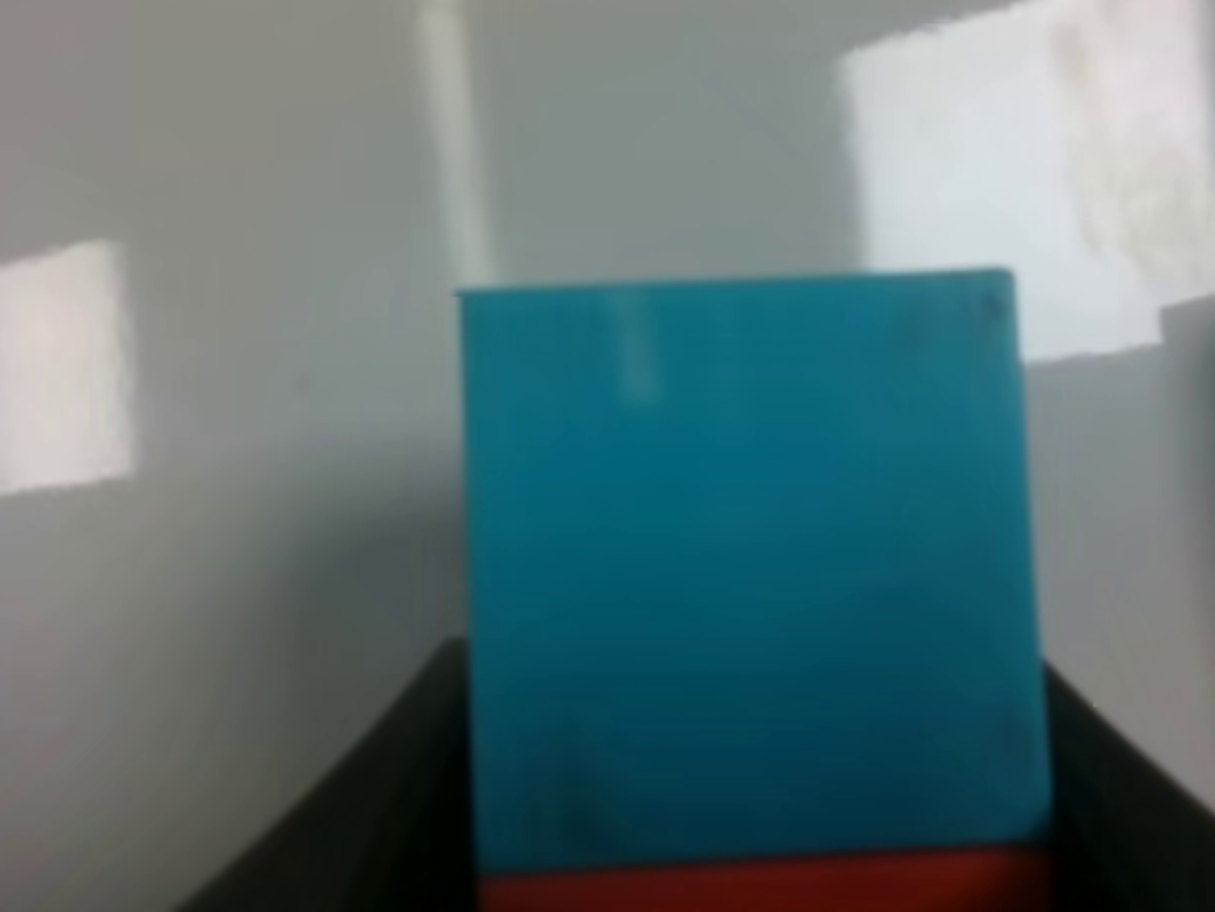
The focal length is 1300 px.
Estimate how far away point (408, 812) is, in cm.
10.8
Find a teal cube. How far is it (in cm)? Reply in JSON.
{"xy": [748, 571], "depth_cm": 10.4}
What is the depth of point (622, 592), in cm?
10.4
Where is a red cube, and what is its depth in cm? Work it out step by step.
Pixel: (769, 883)
Opposite edges: (485, 877), (1047, 877)
Apparent span = 1047 - 485 = 562 px
Real span ≈ 4.4 cm
Depth = focal length × real span / apparent span = 1300 × 4.4 / 562 = 10.2 cm
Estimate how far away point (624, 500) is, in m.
0.104
